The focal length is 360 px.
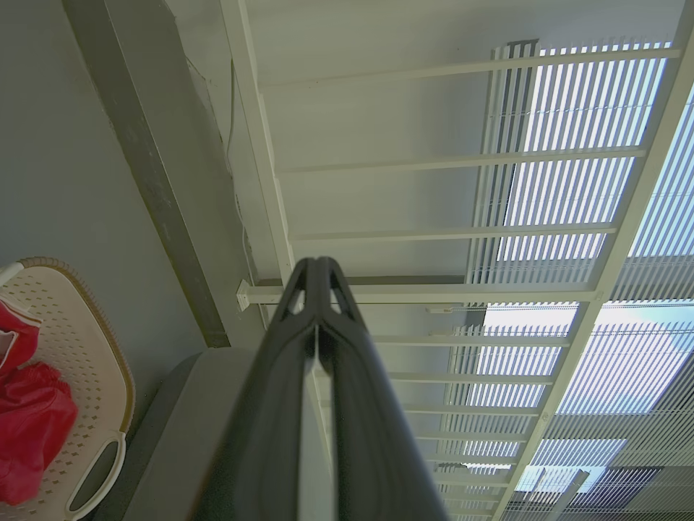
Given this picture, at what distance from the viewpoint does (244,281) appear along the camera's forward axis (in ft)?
3.446

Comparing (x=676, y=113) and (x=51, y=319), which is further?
(x=676, y=113)

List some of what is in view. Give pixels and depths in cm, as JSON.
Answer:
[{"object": "basket", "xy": [91, 340], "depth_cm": 42.0}]

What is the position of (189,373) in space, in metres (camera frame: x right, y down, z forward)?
(-0.319, 0.229, 0.688)

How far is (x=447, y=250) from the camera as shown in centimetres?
110.4

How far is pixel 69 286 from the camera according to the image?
0.367m

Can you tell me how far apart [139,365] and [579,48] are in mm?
1099

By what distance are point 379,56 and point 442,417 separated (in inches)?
49.68

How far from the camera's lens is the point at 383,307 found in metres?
1.269

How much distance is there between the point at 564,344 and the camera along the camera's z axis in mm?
1139

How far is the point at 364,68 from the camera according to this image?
2.614 ft

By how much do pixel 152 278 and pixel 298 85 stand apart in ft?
1.640

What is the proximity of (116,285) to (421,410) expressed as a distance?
3.797 feet

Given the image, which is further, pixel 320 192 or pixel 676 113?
pixel 320 192

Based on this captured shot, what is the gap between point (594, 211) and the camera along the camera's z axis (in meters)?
0.892

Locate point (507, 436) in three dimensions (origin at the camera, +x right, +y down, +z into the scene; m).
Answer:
(0.602, 0.665, 1.415)

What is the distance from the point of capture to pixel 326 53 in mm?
778

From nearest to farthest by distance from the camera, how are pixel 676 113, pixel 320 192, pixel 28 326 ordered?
pixel 28 326
pixel 676 113
pixel 320 192
